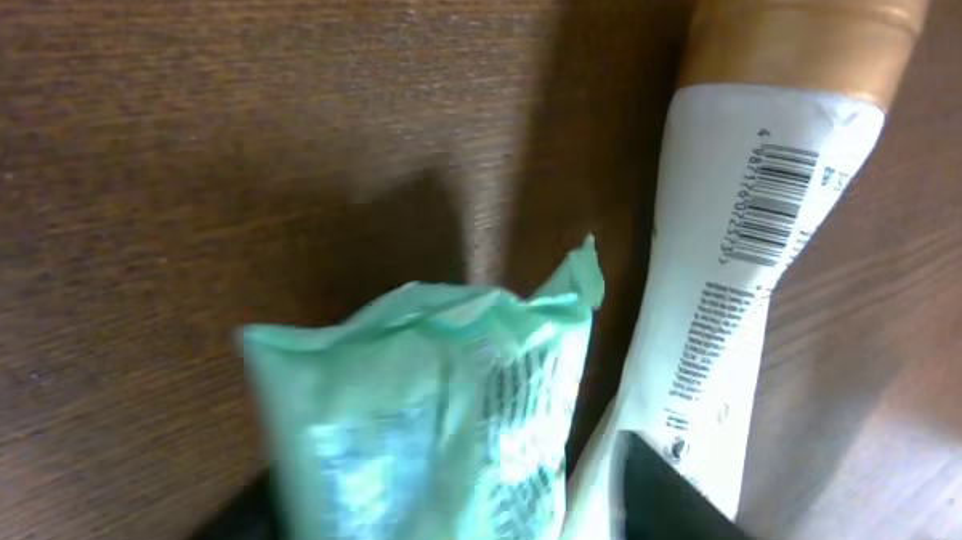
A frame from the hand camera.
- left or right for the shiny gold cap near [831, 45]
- Hmm, right.
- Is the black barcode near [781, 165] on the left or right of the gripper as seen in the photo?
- Right for the black barcode near [781, 165].
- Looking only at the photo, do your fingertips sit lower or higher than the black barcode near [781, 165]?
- The fingertips are lower in the photo.
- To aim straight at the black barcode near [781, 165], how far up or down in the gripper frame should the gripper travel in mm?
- Target offset 46mm up.
